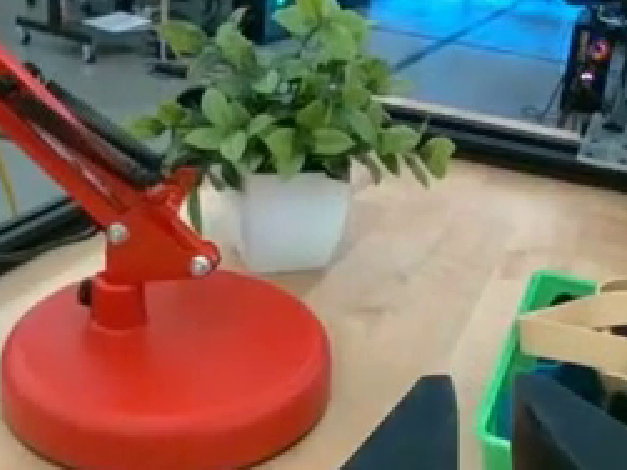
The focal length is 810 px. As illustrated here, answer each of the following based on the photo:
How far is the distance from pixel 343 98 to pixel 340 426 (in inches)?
6.70

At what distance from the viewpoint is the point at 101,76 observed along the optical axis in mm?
4204

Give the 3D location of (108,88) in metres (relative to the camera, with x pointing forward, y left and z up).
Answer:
(3.969, 0.954, 0.687)

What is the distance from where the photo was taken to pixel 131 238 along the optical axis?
36.1cm

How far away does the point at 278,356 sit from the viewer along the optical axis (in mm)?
367

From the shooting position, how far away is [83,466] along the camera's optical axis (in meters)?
0.324

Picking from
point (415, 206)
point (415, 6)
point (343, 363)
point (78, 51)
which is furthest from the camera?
point (415, 6)

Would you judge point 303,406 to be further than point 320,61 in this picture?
No

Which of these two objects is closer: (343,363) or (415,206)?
(343,363)

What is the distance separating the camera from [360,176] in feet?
2.223

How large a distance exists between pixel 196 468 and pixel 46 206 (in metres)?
0.253

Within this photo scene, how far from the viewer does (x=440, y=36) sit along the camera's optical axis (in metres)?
5.061

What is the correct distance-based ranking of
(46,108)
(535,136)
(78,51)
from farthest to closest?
(78,51)
(535,136)
(46,108)

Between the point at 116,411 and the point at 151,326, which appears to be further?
the point at 151,326

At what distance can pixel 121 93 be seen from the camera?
12.917 ft

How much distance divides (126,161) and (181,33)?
127 millimetres

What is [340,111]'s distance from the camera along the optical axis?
0.434 metres

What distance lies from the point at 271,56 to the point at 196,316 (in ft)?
0.476

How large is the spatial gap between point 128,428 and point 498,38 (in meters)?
5.045

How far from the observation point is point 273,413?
1.114 ft

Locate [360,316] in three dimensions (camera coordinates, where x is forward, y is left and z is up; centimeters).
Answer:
(46.1, -2.8, -4.6)

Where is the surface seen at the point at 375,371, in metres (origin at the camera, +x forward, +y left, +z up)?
(0.409, -0.032, -0.069)

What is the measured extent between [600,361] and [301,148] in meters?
0.202
